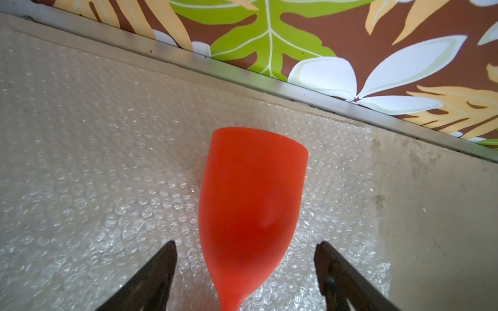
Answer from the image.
gripper to the flattened bubble wrap sheet at (108, 175) move?? left right up down fwd back
Answer: Left by 12.6cm, up by 0.0cm, forward by 7.0cm.
